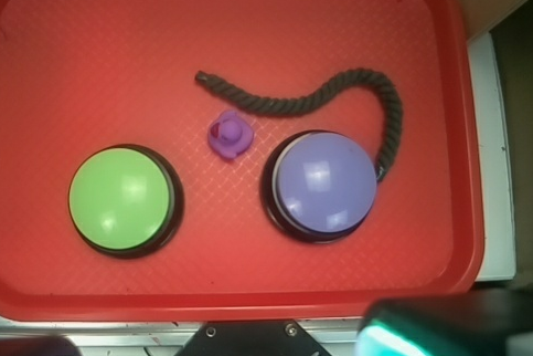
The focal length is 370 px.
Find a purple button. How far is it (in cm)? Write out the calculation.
Pixel: (324, 186)
Endpoints: (324, 132), (324, 241)
Size in the image = 241 − 132 = 109 px
Real size ≈ 7.8 cm
Depth = focal length × real size ÷ size in the image = 370 × 7.8 ÷ 109 = 26.5 cm
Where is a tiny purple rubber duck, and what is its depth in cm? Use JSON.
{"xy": [230, 135], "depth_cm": 26.3}
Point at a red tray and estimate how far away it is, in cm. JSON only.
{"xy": [88, 55], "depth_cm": 29.0}
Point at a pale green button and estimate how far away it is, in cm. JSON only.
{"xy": [123, 200], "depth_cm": 25.2}
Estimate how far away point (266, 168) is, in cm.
27.7
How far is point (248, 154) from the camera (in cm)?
28.6
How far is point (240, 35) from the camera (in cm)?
29.2
